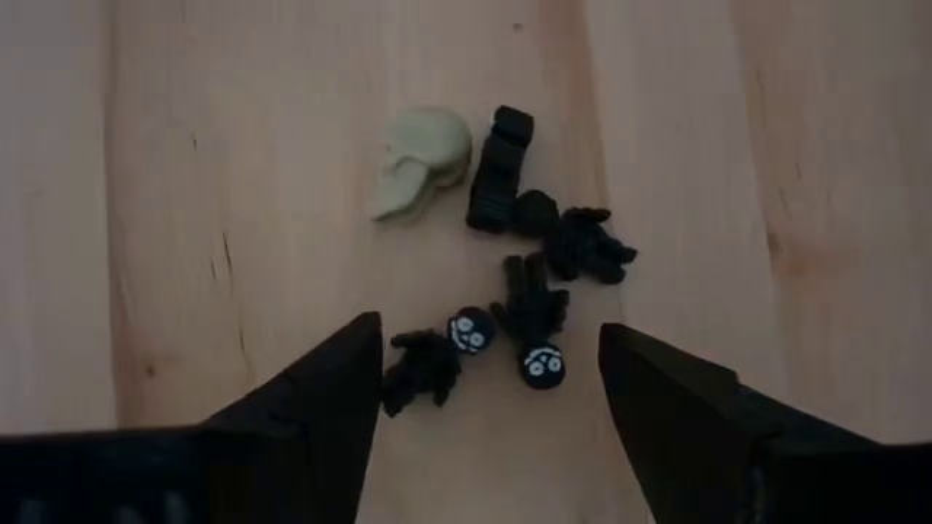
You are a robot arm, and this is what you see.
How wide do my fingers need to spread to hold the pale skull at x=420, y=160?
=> 21 mm
